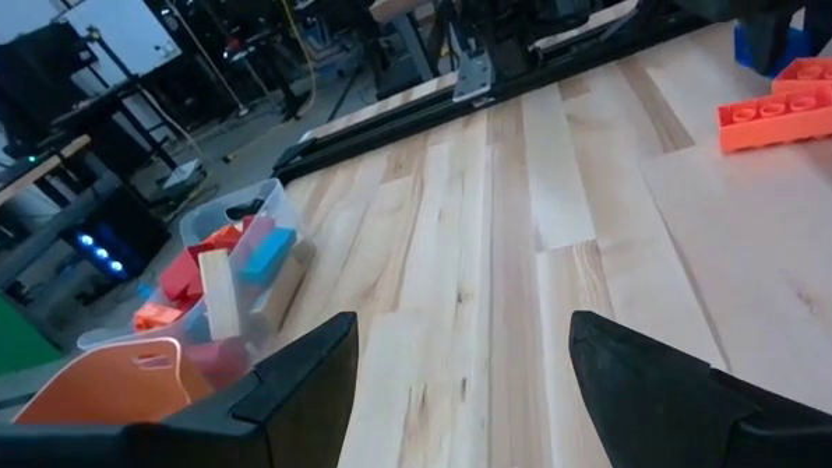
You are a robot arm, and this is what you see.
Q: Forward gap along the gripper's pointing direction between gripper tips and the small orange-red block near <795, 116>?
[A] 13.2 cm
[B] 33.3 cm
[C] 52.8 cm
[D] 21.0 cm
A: [D] 21.0 cm
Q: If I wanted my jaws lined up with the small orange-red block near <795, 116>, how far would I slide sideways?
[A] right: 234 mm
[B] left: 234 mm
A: [A] right: 234 mm
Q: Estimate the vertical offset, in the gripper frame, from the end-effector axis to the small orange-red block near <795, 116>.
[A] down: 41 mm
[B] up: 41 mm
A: [B] up: 41 mm
